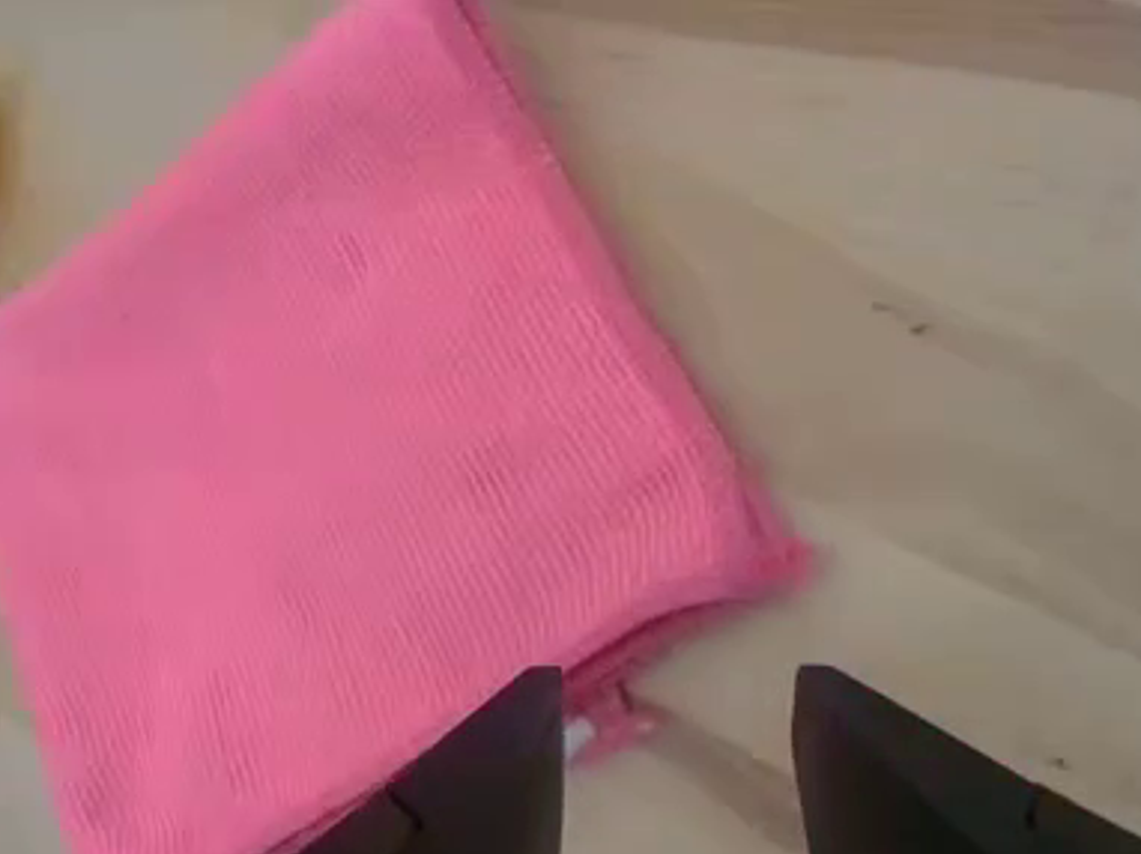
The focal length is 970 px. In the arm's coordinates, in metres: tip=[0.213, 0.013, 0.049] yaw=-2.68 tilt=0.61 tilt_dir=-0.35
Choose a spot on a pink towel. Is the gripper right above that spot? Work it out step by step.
Pink towel: pixel (342, 461)
Going straight down, the gripper lands at: (833, 667)
Error right in the picture ≈ -0.094 m
Error up in the picture ≈ 0.039 m
Picture right, in the arm's axes = (cos(yaw), sin(yaw)) = (cos(-2.68), sin(-2.68)) = (-0.895, -0.445)
Picture up, in the arm's axes = (-sin(yaw), cos(yaw)) = (0.445, -0.895)
Move = error right × picture right + error up × picture up = -0.094 × (-0.895, -0.445) + 0.039 × (0.445, -0.895) = (0.101, 0.007) m
Target = tip + move = (0.213, 0.013) + (0.101, 0.007) = (0.314, 0.020) m
Length of the move = √(0.101² + 0.007²) = 0.101 m
Lined up (within 0.02 m)? 0.101 ≥ 0.02, so no
